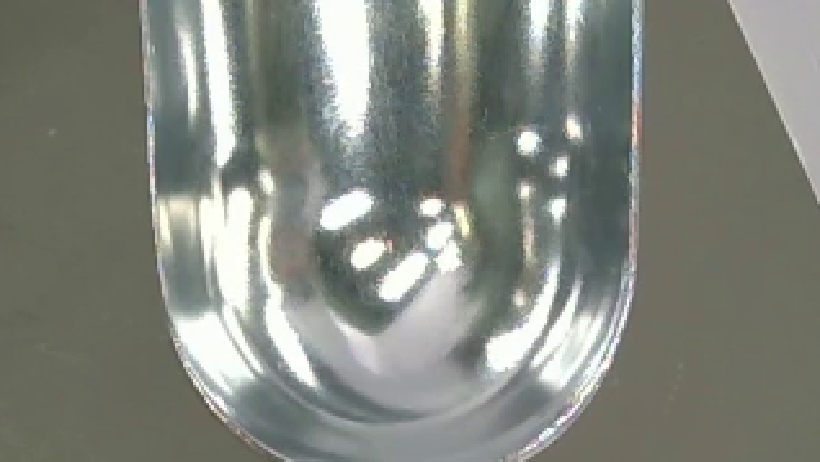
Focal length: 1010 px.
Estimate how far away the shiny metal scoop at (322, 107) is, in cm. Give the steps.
Physical span ≈ 7.0 cm
Edges: (150, 107), (638, 107)
Apparent span = 638 − 150 = 488 px
Depth = focal length × physical span ÷ apparent span = 1010 × 7.0 ÷ 488 = 14.5 cm
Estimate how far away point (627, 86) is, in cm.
14.5
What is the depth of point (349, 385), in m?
0.140
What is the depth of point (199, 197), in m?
0.144
